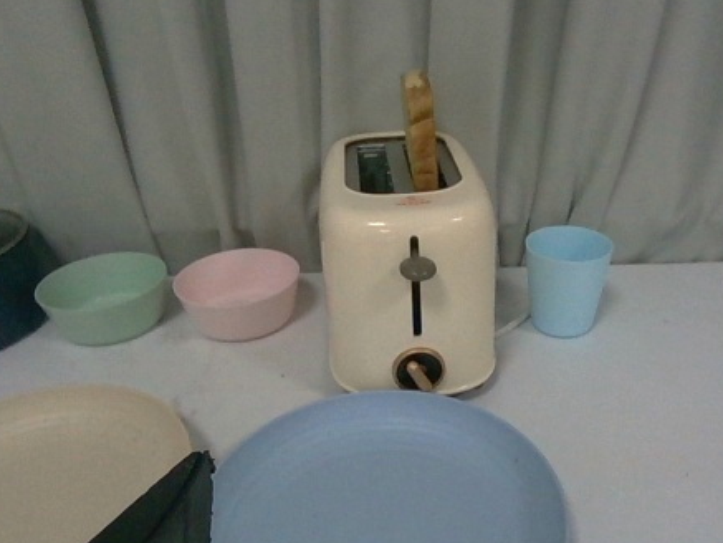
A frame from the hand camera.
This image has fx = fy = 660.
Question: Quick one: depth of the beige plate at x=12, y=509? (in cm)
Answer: Around 43.6 cm.

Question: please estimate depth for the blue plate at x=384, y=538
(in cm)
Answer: Around 39.5 cm.

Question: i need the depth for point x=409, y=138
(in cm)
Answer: Around 50.7 cm.

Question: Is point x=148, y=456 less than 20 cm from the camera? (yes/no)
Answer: No.

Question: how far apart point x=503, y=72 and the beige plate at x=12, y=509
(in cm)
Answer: Around 50.3 cm.

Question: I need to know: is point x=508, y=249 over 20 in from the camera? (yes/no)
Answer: Yes.

